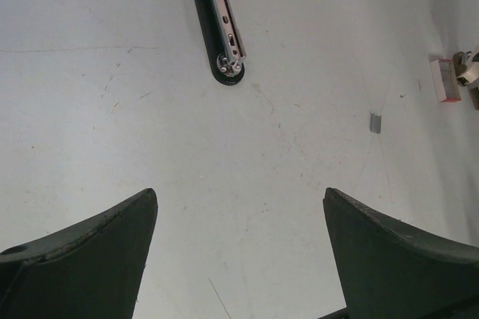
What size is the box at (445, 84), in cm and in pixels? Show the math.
Real size ~ 7.3 cm
Opposite edges: (440, 58), (450, 102)
Apparent size = sqrt((450 - 440)**2 + (102 - 58)**2) = 45 px
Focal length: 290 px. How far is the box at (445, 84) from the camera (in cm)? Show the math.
Depth = focal length * real size / apparent size = 290 * 7.3 / 45 = 47.0 cm
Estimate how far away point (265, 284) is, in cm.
29.5
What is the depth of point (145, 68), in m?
0.283
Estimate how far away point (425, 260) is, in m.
0.066
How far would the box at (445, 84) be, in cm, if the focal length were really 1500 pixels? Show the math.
Depth = focal length * real size / apparent size = 1500 * 7.3 / 45 = 243.3 cm
